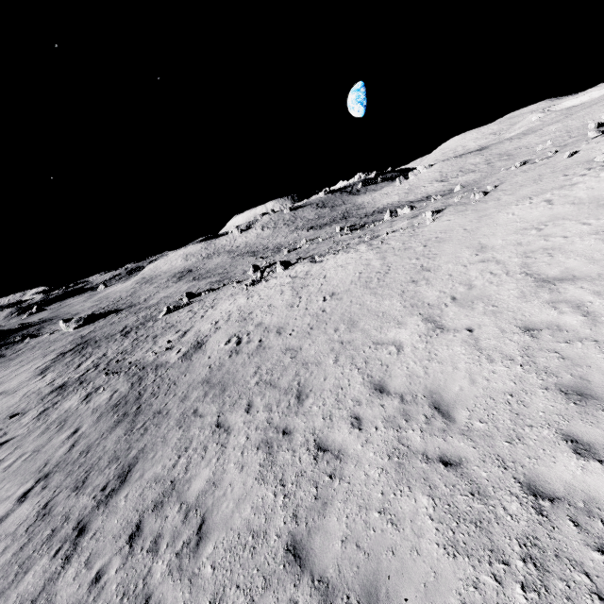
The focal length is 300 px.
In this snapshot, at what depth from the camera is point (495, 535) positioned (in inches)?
171

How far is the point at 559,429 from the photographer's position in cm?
518

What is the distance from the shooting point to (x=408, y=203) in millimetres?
65250

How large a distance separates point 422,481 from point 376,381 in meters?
3.15

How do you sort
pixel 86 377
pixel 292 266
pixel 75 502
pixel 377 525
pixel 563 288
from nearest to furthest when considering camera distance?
pixel 377 525, pixel 563 288, pixel 75 502, pixel 86 377, pixel 292 266

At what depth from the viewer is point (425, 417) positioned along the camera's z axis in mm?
6656

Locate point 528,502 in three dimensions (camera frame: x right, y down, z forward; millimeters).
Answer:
(3380, 2999, 4516)

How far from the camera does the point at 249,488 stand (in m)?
6.99

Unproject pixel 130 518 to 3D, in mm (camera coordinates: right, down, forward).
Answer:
(-4327, 5471, 7629)

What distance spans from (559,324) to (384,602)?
267 inches

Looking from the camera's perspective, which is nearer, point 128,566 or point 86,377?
point 128,566

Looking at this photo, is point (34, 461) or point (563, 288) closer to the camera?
point (563, 288)

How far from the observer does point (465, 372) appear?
7.25 metres

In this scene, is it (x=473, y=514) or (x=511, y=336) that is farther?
(x=511, y=336)

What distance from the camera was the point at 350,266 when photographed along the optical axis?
764 inches

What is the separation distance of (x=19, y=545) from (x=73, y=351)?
36.6 metres

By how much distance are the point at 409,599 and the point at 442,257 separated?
1209cm

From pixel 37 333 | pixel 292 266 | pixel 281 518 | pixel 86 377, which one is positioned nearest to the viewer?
pixel 281 518

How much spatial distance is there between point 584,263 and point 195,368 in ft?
51.3

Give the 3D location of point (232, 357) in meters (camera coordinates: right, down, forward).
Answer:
(-3.37, 2.68, 14.68)

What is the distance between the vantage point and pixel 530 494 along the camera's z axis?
458 centimetres

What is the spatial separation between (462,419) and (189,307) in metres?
36.7

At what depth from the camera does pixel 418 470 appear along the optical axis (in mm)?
5672
